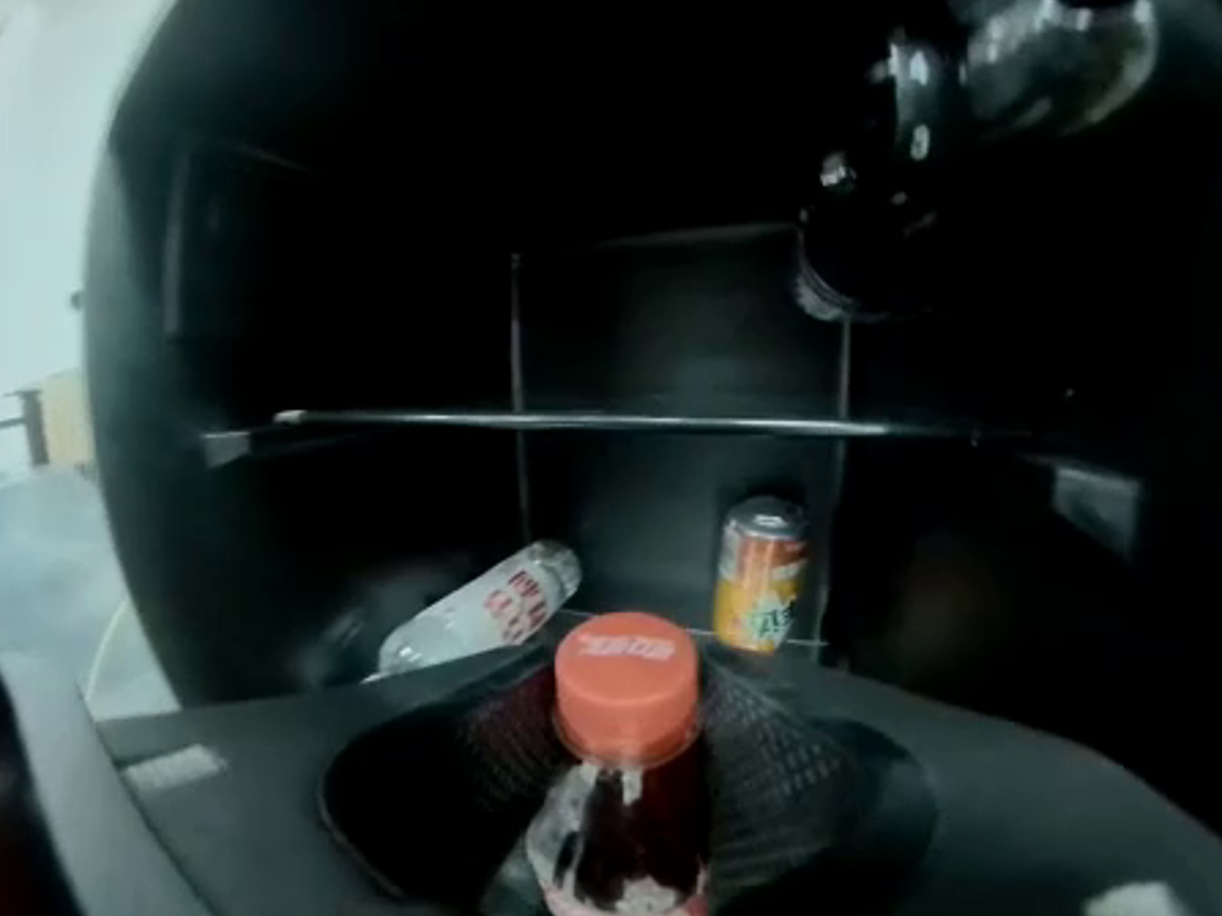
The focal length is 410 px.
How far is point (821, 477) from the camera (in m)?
0.303
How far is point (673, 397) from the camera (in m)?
0.323
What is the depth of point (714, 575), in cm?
34.0
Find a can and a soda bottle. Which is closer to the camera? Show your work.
Can: at (758, 578), depth ≈ 26.9 cm
Soda bottle: at (630, 698), depth ≈ 7.5 cm
Compare the depths: 7.5 < 26.9
Closer to the camera: soda bottle
